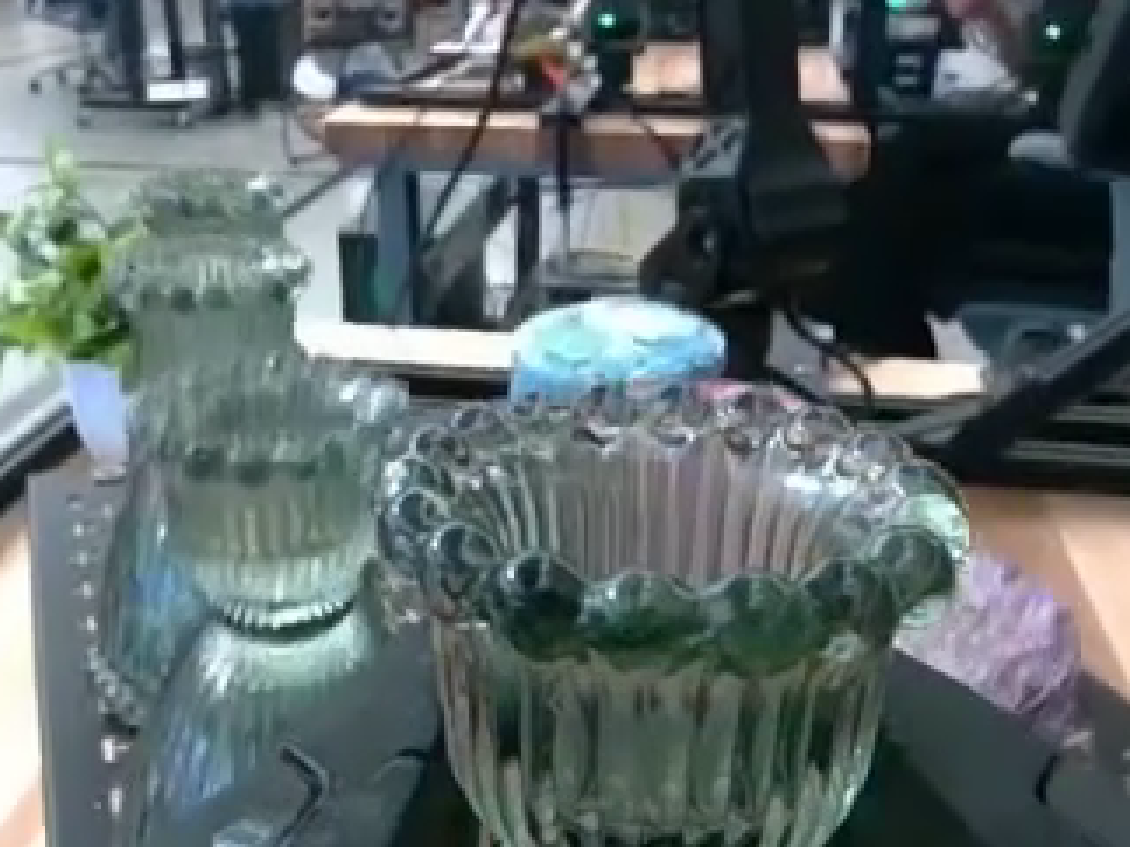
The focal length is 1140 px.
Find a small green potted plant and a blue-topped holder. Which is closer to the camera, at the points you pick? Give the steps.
Small green potted plant: at (43, 316), depth ≈ 57.4 cm
Blue-topped holder: at (617, 341), depth ≈ 32.9 cm
Compare the depths: 32.9 < 57.4
Closer to the camera: blue-topped holder
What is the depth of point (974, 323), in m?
1.85
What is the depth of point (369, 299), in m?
1.94
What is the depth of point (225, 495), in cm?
15.2
